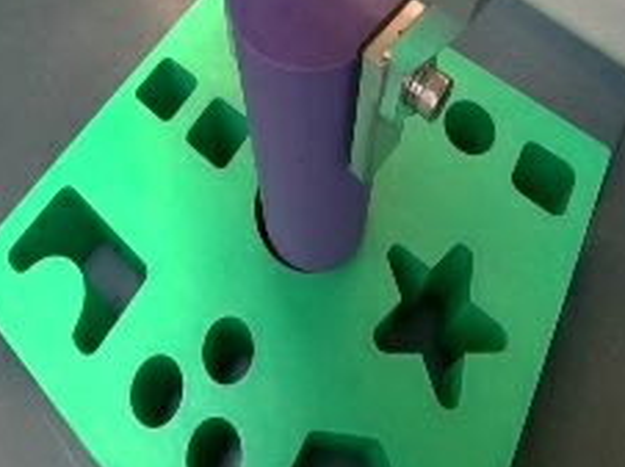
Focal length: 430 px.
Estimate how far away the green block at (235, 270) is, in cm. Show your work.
Real span ≈ 24.9 cm
Opposite edges: (24, 203), (540, 369)
Apparent span = √((540 - 24)² + (369 - 203)²) = 542 px
Distance from the camera = focal length · real span / apparent span = 430 · 24.9 / 542 = 19.8 cm
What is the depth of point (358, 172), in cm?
13.7
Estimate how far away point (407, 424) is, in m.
0.17
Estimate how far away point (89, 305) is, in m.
0.20
